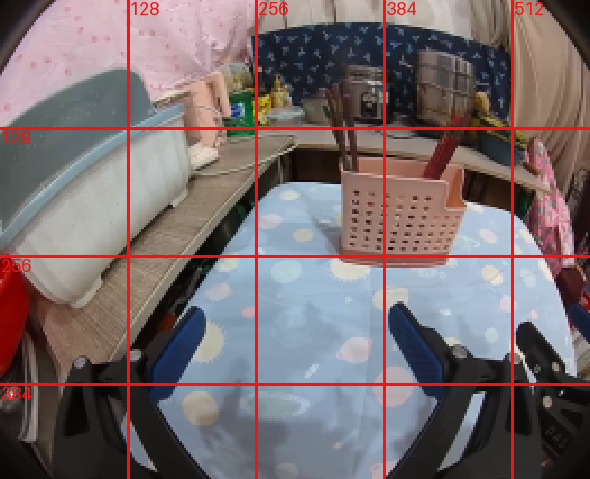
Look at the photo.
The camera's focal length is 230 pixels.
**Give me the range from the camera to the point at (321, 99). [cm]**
77.0 cm

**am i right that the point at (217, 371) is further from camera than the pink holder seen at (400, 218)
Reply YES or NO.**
NO

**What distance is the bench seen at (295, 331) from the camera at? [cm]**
26.2 cm

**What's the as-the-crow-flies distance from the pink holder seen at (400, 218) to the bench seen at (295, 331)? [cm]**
19.6 cm

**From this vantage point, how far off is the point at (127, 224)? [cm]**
27.7 cm

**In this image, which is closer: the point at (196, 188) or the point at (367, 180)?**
The point at (367, 180)

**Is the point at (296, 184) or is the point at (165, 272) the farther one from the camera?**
The point at (296, 184)

